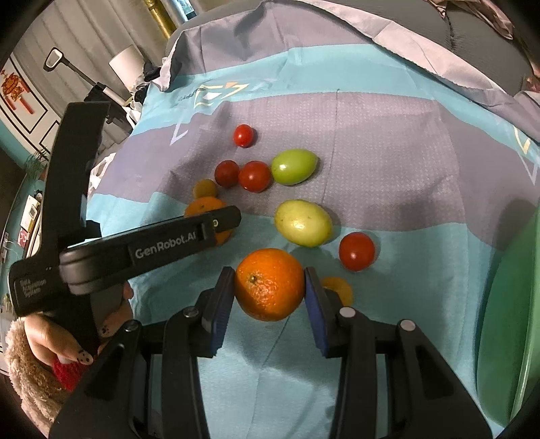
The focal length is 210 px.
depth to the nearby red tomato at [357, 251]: 0.131m
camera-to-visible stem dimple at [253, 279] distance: 0.101m
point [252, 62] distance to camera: 0.387m
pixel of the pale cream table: pale cream table not visible
